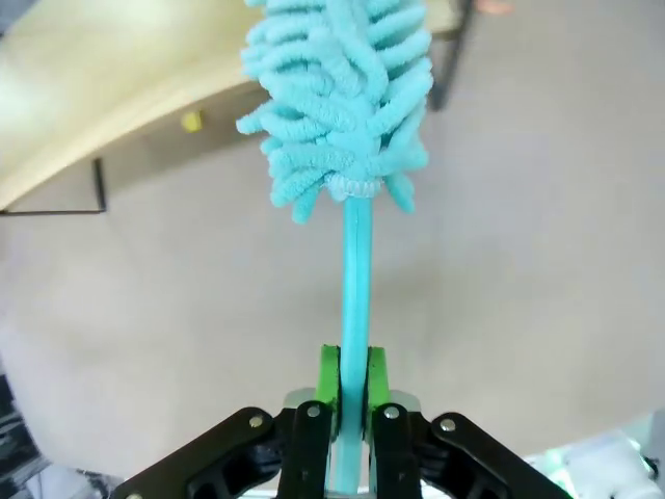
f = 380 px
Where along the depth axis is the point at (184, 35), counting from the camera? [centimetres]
About 20.6 centimetres.
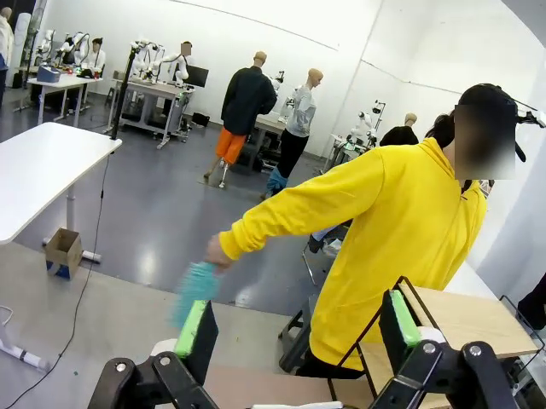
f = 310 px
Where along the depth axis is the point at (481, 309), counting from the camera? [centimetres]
About 60.0 centimetres.
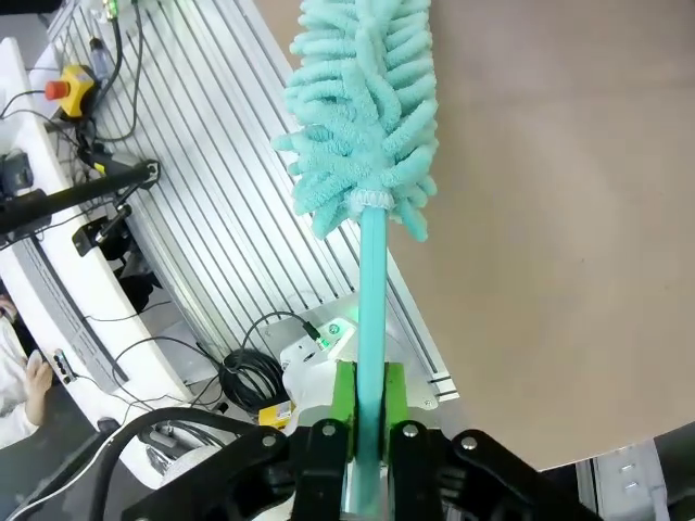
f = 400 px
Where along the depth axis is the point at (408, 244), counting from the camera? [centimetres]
About 38.4 centimetres.
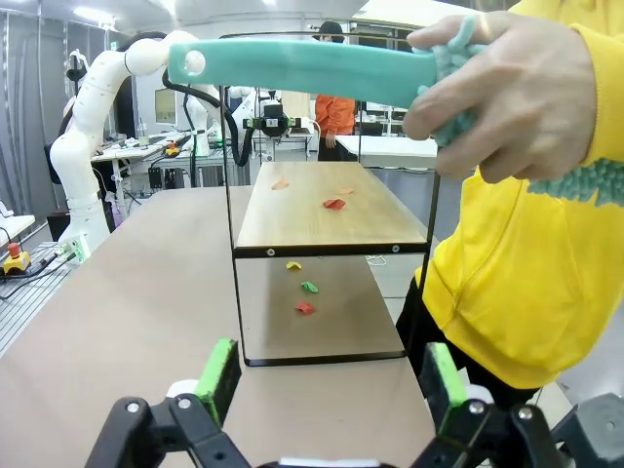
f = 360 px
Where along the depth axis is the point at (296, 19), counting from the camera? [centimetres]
About 359.3 centimetres.
